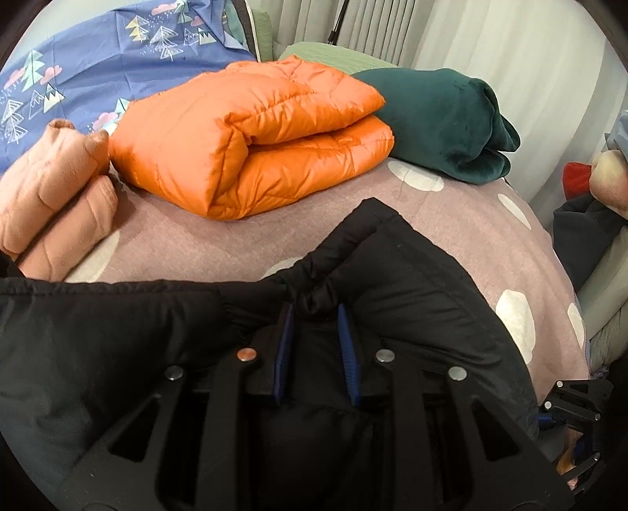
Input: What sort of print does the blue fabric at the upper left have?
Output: It is printed with little trees and pink cloud-like shapes.
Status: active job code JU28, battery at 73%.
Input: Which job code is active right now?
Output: The active job code is JU28.
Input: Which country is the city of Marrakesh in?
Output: Marrakesh is in Morocco.
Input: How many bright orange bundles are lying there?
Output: There is one bright orange bundle.
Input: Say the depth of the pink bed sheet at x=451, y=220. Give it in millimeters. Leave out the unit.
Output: 224
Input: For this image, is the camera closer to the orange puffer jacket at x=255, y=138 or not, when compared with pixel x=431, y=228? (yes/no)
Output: Yes
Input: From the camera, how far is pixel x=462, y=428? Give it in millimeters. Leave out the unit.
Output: 39
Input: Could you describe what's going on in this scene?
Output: A black gripper is holding up a black padded garment in front of what looks like a bed. Several folded or rolled items rest on the spotted cover behind it, with pale curtains in the background.
